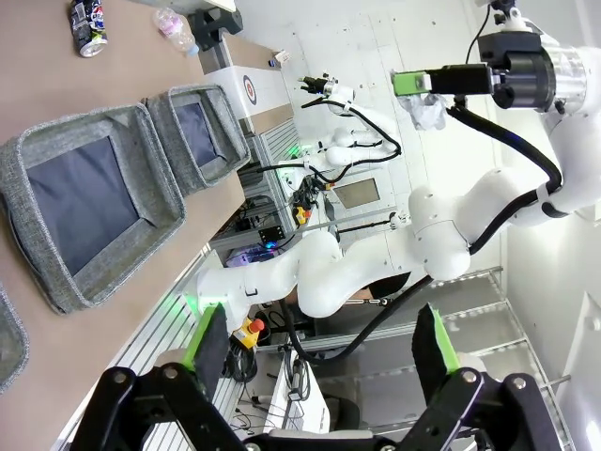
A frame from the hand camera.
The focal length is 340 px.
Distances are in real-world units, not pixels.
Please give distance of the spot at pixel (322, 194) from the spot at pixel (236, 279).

It comes to 183.8 cm.

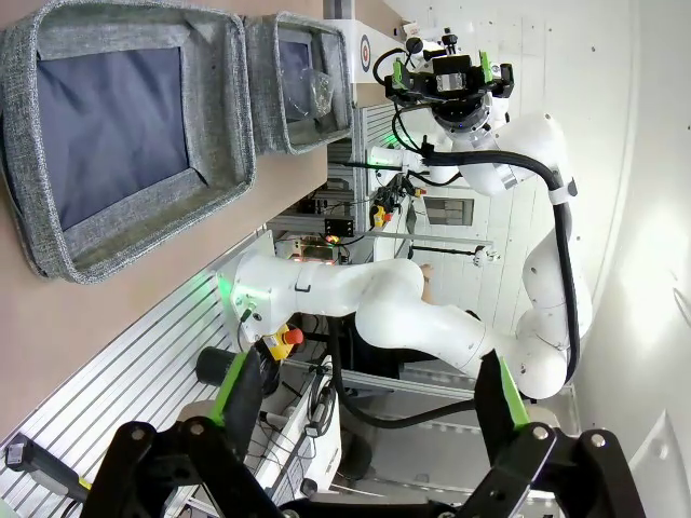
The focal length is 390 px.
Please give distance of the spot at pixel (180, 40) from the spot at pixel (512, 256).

It comes to 351.4 cm.

